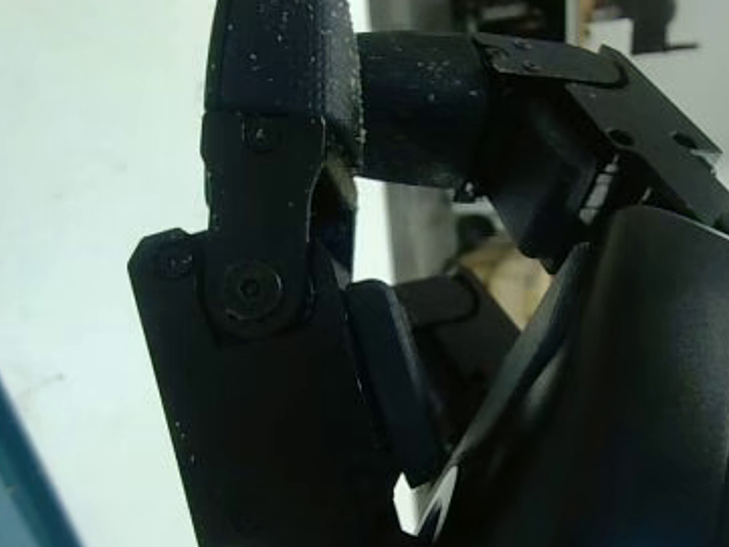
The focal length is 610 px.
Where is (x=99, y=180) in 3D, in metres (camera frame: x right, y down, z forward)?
(-0.113, -0.039, 0.284)

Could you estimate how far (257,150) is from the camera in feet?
0.239

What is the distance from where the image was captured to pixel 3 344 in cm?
23.8

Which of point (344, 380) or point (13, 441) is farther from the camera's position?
point (13, 441)

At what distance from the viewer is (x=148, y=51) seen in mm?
314

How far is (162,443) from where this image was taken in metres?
0.309

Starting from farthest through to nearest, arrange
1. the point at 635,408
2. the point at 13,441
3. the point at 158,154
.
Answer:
the point at 158,154, the point at 13,441, the point at 635,408

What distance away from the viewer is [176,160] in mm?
329

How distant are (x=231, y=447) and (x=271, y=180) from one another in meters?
0.030

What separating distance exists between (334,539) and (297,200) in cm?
3.8

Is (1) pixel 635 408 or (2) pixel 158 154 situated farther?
(2) pixel 158 154

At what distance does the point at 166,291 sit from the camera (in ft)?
0.231

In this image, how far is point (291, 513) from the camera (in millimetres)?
66

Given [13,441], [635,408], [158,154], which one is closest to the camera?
[635,408]

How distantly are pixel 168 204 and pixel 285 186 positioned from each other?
266 mm

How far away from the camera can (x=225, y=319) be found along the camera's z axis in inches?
2.73

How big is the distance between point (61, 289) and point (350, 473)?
0.231 m

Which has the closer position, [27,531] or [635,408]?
[635,408]

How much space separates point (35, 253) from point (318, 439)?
22.3 cm

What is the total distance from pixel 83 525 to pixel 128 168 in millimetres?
160

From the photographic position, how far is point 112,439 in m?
0.282

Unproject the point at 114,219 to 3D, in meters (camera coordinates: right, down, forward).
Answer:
(-0.110, -0.023, 0.290)

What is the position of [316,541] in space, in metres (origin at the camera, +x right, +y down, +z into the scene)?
(-0.005, 0.030, 0.065)
